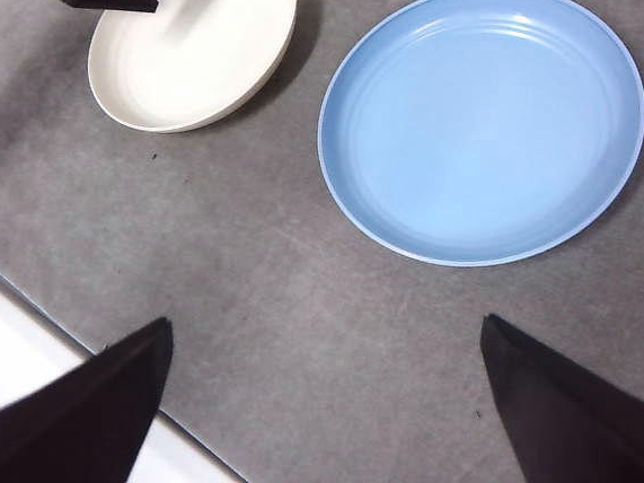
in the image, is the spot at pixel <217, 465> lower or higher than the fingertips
The spot at pixel <217, 465> is lower in the image.
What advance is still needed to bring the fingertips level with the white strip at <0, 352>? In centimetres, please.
23.4 cm or so.
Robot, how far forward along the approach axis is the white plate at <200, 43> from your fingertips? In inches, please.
That'd be 14.2 in.
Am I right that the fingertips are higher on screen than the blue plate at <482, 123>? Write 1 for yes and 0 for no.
0.
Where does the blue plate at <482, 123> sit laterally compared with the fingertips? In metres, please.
It comes to 0.103 m to the right.
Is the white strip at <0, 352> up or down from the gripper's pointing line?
Go down.
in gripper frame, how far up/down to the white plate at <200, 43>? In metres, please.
Move the gripper 0.047 m up.
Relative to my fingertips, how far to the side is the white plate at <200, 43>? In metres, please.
0.110 m to the left, more or less.
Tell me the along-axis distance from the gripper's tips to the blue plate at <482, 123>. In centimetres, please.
Roughly 23.4 cm.
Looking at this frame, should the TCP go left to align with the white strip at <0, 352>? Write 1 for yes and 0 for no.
1
